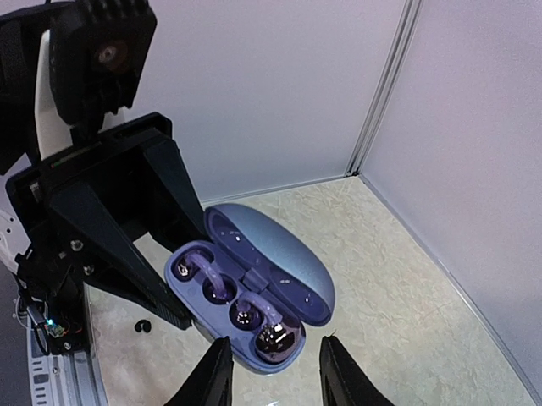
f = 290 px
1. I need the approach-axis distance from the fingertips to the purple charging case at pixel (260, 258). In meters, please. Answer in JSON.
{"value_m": 0.021}
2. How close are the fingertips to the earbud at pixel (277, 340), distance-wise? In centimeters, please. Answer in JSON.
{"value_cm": 0.7}
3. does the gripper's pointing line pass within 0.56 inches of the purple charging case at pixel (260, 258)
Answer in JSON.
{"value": false}
